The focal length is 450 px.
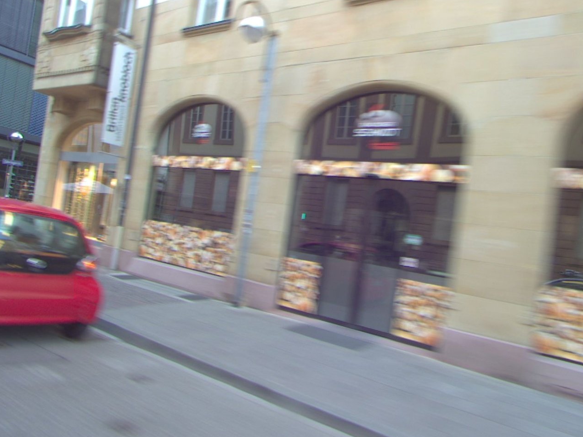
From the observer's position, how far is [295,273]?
767 cm

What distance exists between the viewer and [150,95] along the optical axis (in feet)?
34.2

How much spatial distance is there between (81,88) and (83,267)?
22.6ft

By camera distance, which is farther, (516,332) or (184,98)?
(184,98)

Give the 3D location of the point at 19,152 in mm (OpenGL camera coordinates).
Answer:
(-13418, 3167, -23889)

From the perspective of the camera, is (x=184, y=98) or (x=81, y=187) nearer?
(x=184, y=98)

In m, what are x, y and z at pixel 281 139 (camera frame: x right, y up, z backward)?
(-0.16, 1.30, -7.88)

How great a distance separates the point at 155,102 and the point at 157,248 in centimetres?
307

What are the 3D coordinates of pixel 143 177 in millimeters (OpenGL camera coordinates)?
(-3234, 858, -10341)

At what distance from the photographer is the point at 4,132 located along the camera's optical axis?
22.7 metres

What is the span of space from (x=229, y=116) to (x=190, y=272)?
3.52 meters

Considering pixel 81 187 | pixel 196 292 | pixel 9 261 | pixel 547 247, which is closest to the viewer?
pixel 9 261

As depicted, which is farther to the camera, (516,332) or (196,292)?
(196,292)

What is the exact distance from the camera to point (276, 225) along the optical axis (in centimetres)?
775

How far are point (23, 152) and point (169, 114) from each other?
18068 mm

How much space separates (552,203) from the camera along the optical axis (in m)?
5.20

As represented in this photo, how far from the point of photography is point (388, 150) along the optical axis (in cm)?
683

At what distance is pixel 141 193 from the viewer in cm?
1035

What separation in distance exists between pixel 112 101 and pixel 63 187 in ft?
13.4

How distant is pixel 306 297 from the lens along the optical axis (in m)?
7.48

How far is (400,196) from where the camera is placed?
13050mm

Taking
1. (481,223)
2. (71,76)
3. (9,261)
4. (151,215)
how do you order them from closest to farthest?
(9,261)
(481,223)
(151,215)
(71,76)

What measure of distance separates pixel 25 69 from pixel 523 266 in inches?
1002
